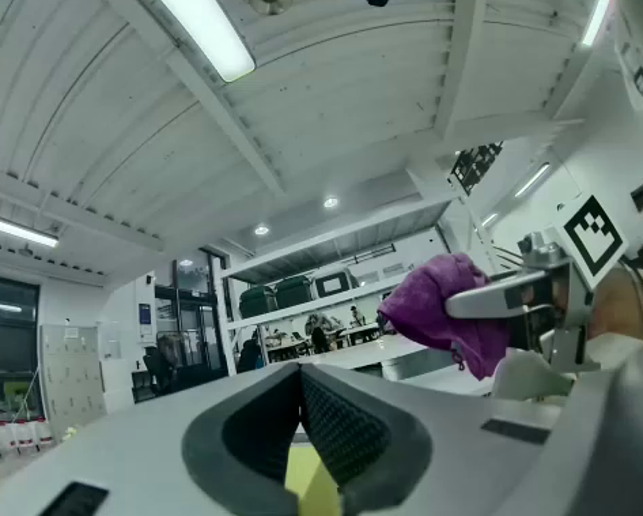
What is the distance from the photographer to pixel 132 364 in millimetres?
2582

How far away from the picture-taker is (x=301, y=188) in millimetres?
2204

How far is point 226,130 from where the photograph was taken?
4.052 ft

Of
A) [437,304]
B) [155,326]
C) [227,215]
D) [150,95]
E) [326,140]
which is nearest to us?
[437,304]

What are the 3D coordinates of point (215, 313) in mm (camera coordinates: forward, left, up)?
(6070, 3484, -1860)

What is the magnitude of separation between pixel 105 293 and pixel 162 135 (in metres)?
3.480

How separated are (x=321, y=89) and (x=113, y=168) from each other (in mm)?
1903

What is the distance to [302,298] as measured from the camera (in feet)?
4.943

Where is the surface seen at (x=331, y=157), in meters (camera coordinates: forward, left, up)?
(2.124, -0.121, 1.093)

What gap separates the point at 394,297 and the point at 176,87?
1.733 m

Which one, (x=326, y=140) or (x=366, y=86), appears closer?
(x=366, y=86)

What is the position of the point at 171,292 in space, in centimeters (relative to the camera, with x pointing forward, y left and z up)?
(447.4, 389.3, -88.5)

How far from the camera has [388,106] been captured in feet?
5.501

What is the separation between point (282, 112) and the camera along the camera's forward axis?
4.792 ft

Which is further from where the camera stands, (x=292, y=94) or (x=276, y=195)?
(x=276, y=195)

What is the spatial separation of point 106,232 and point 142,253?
1.023 meters

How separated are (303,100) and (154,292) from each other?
483.6 cm

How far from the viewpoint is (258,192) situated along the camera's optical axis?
2276 millimetres

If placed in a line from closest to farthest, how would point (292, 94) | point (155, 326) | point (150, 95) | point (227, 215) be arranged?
point (150, 95)
point (292, 94)
point (227, 215)
point (155, 326)

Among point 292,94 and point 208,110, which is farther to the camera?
point 292,94

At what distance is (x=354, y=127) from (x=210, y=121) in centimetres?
130.6

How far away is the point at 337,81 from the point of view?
4.375 feet

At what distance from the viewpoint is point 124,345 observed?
8.466 ft
